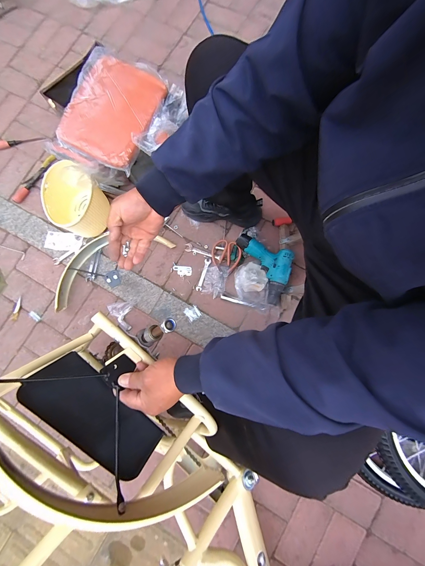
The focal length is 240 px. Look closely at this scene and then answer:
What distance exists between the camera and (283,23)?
267 mm

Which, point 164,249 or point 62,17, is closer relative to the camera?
point 164,249

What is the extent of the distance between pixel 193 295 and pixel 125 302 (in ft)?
0.745

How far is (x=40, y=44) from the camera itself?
3.415ft

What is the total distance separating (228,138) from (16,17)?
1.483 meters

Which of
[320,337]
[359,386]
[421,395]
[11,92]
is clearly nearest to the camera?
[421,395]

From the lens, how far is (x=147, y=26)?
1.033 meters

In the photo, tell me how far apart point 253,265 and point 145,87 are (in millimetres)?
654

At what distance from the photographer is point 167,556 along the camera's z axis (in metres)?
0.631

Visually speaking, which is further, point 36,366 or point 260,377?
point 36,366

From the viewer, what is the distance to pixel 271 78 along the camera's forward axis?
27.7 cm

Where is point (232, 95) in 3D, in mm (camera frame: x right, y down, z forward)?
(27, -253, 327)

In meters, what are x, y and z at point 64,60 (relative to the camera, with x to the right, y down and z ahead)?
(-0.633, -0.950, 1.039)

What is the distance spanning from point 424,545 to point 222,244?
101.8 cm

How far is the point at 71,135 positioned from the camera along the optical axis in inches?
28.38

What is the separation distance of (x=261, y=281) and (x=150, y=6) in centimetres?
129.6

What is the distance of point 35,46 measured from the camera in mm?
1045

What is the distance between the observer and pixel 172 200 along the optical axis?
44.1 cm

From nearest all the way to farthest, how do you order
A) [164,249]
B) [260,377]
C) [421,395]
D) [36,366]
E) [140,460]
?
1. [421,395]
2. [260,377]
3. [140,460]
4. [36,366]
5. [164,249]

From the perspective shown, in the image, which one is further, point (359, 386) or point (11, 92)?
point (11, 92)

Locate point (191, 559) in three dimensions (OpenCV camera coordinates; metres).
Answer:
(-0.041, 0.552, 0.468)

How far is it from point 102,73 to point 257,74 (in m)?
0.725

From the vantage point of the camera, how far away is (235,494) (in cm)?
56.5
